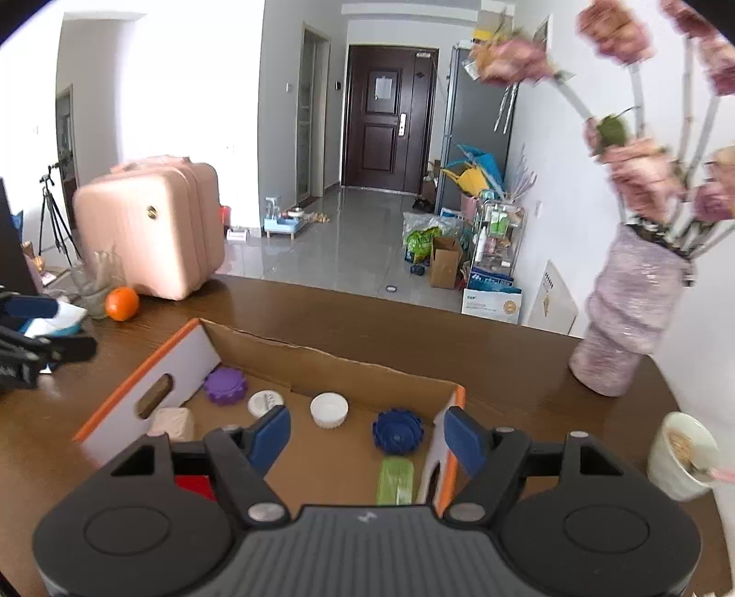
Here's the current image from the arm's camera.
How far should the white lid at x=261, y=401 move left/right, up/down and forward/back, in the camera's frame, to reach where the white bowl at x=330, y=407 is? 3.1 inches to the right / 0.1 inches down / 0.2 inches back
Is the width of the white bowl at x=330, y=407 under 1.1 inches? True or false? false
